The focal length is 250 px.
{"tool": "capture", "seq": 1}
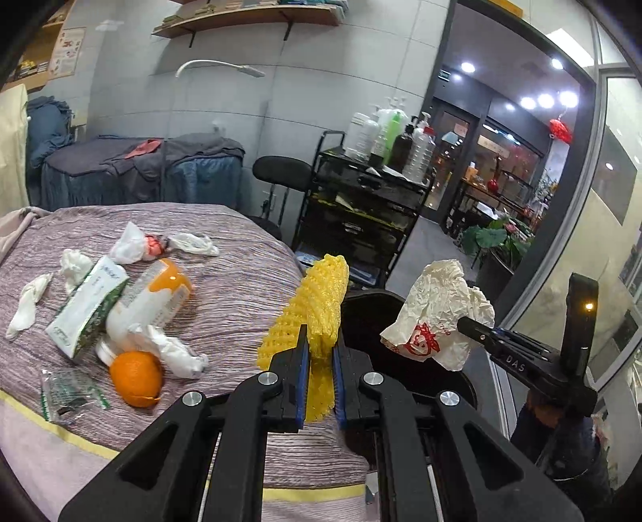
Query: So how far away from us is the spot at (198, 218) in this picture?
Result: roughly 38.2 centimeters
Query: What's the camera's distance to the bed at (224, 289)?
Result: roughly 27.5 centimeters
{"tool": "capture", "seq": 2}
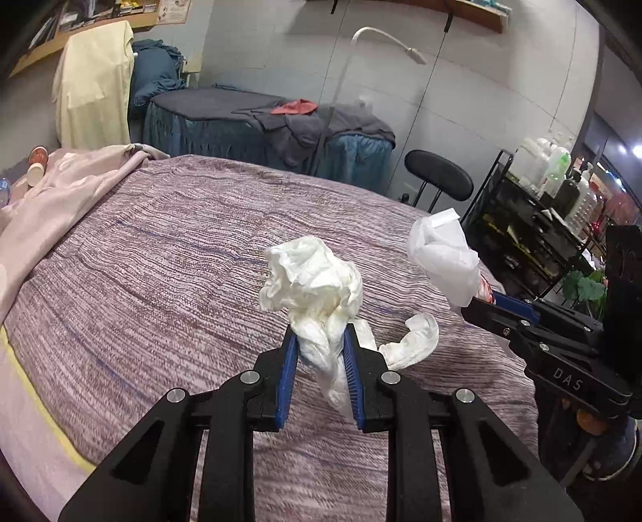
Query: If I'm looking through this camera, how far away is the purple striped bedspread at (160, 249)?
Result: roughly 23.2 centimeters
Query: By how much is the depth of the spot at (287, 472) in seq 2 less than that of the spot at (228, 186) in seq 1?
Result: 88.9 centimeters
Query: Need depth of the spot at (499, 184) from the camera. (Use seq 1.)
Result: roughly 323.6 centimeters
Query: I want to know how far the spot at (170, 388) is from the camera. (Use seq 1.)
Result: roughly 18.3 centimeters
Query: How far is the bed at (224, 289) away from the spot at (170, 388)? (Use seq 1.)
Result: roughly 13.2 centimeters
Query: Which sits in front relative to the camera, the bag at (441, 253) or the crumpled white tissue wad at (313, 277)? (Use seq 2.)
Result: the crumpled white tissue wad
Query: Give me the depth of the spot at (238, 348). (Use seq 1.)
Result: roughly 21.7 centimeters
